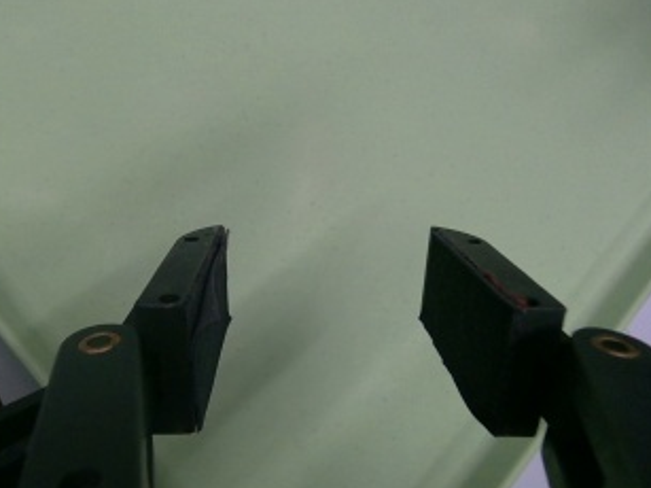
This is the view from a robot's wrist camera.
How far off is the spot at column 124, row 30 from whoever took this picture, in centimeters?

around 16.3 cm

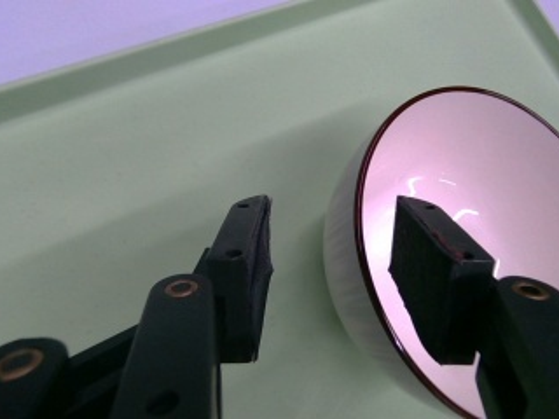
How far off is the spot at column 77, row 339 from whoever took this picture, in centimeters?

around 13.1 cm

